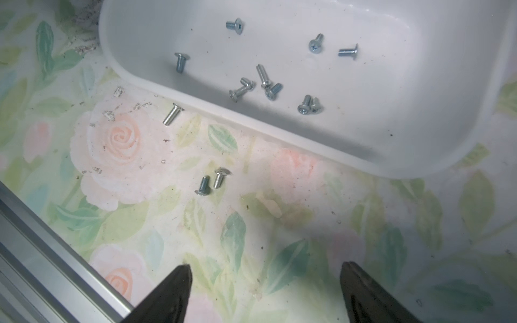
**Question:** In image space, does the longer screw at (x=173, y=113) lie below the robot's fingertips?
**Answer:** No.

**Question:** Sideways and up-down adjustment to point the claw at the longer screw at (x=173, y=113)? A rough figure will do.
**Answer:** Left 9 cm and up 5 cm.

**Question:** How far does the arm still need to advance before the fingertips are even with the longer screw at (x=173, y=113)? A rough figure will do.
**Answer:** 12 cm.

